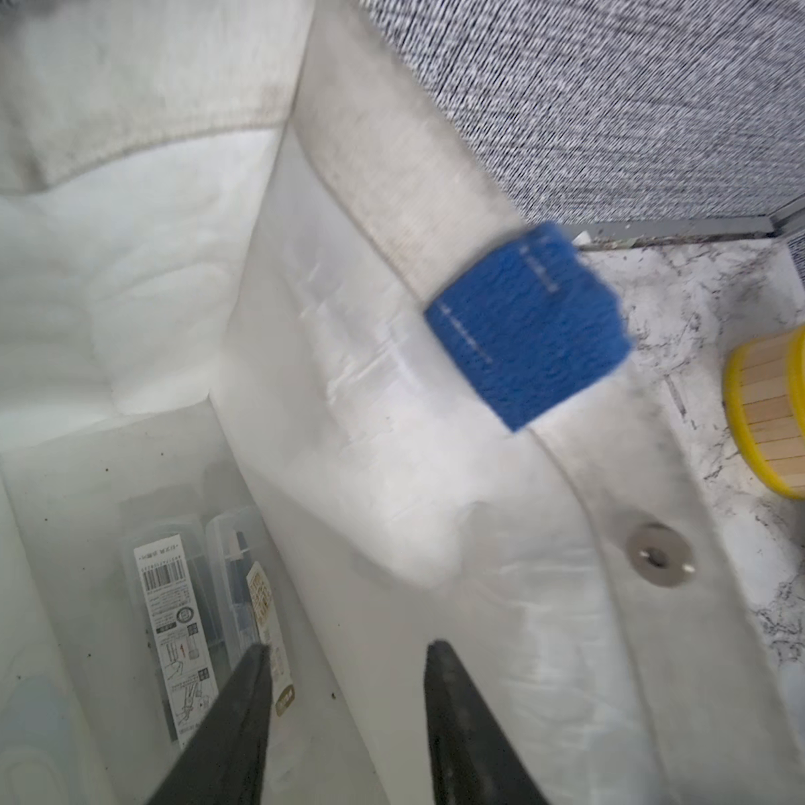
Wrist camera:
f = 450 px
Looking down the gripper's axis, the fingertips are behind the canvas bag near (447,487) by 6.6 cm.
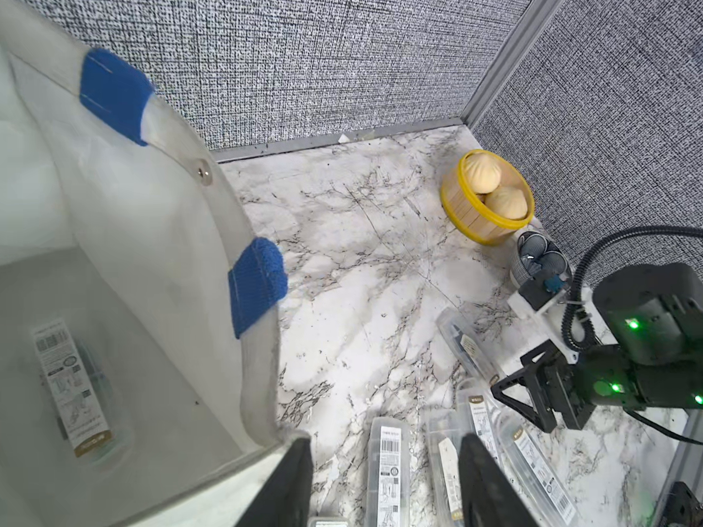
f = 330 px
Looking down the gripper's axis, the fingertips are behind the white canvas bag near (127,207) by 16.9 cm.
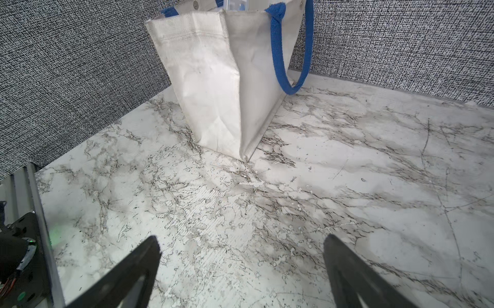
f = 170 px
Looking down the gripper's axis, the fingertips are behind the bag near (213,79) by 24.6 cm.
